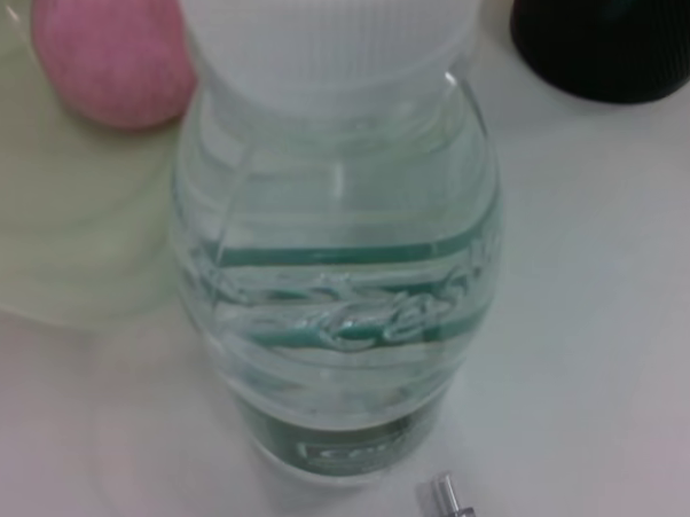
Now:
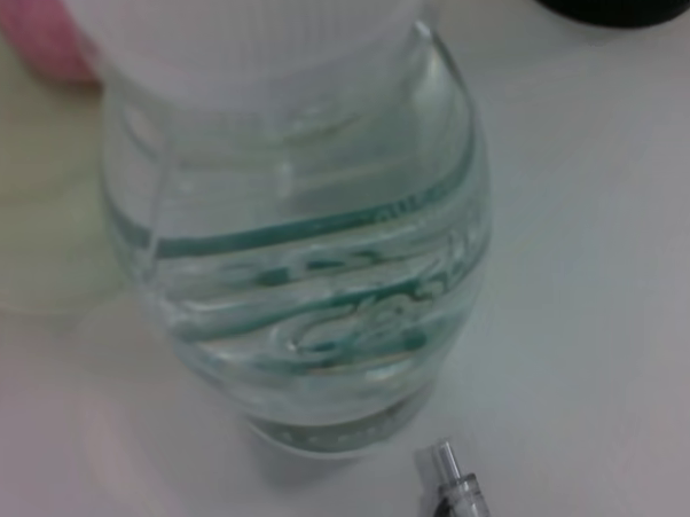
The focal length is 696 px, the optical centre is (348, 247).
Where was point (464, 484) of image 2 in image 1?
[462, 516]
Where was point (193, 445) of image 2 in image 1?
[201, 469]
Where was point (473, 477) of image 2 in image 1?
[471, 511]
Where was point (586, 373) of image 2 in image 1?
[581, 417]
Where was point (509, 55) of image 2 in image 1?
[513, 122]
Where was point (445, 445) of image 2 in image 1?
[445, 479]
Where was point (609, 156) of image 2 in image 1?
[604, 217]
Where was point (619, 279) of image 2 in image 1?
[613, 330]
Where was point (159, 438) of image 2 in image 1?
[170, 460]
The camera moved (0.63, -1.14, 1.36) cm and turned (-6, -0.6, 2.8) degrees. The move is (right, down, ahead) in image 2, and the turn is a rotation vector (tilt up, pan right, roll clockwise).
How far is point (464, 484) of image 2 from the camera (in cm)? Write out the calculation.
In image 1: (462, 516)
Lens distortion: small
Corrected for the turn = (462, 516) rotated by (6, 0.6, -2.8) degrees = (476, 430)
Shift in y = 430 - 484 = -54 px
Pixels from centre = 430 - 247 = 183 px
Depth = (focal length · move down - pixels from centre · move ahead) / shift = (696 · (-1.14) - 183 · 1.36) / (-54) = (-793.44 - 248.88) / (-54) = -1042.32 / (-54) = 19.3 cm
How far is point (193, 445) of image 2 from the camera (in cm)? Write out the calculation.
In image 1: (201, 469)
Lens distortion: small
Corrected for the turn = (201, 469) rotated by (6, 0.6, -2.8) degrees = (221, 397)
Shift in y = 397 - 445 = -48 px
Pixels from centre = 397 - 247 = 150 px
Depth = (focal length · move down - pixels from centre · move ahead) / shift = (696 · (-1.14) - 150 · 1.36) / (-48) = (-793.44 - 204) / (-48) = -997.44 / (-48) = 20.8 cm
